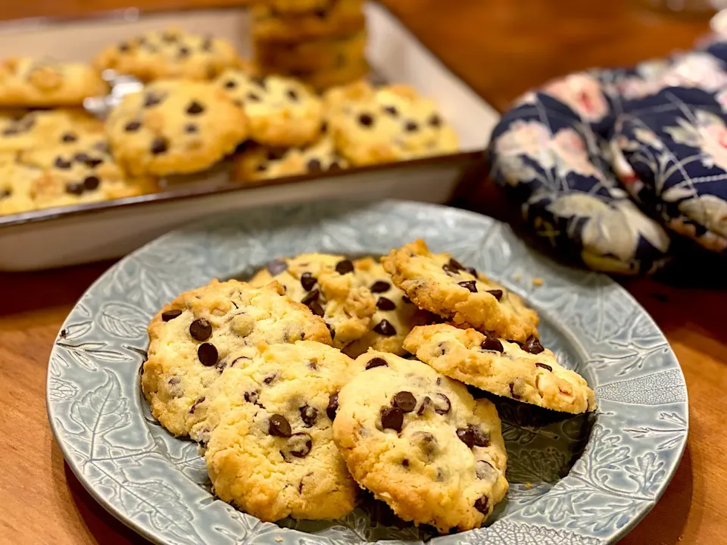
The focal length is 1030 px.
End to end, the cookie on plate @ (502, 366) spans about 7 centimeters.
